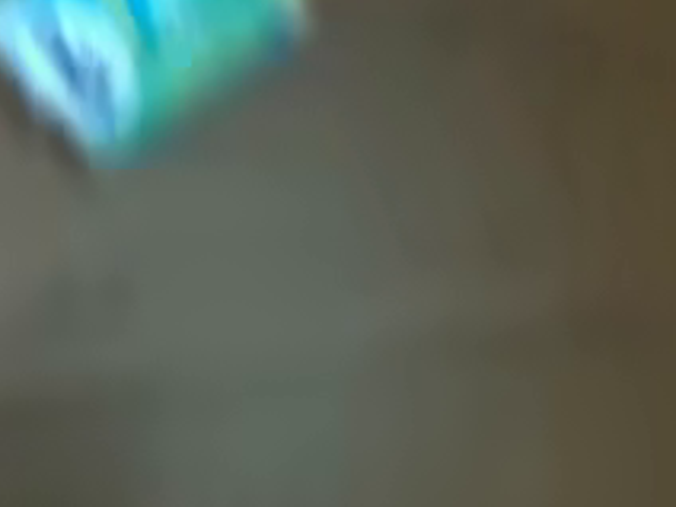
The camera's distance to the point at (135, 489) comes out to 28.5cm.
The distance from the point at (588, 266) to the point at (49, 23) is 17.0cm.
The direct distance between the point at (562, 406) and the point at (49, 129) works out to 16.7cm.
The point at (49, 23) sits 28.9cm from the camera.
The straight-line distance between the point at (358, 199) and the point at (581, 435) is 10.1cm.
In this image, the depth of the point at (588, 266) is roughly 32.9cm.
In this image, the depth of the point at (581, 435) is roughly 31.6cm.
